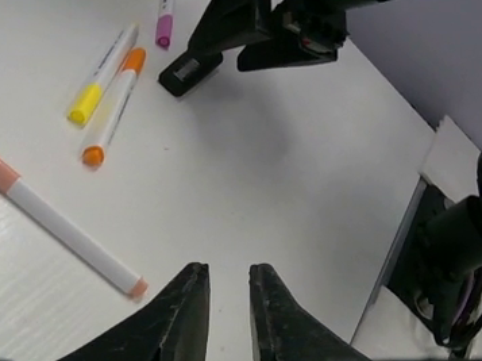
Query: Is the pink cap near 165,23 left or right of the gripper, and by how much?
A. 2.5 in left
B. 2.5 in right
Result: A
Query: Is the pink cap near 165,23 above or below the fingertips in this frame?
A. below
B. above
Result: B
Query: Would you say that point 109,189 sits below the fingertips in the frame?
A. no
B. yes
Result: A
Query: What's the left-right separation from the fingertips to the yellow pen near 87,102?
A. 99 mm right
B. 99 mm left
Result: B
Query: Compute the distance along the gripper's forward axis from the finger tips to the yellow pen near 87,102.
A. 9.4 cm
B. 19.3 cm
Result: B
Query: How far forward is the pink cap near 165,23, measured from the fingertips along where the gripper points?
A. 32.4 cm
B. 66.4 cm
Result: A
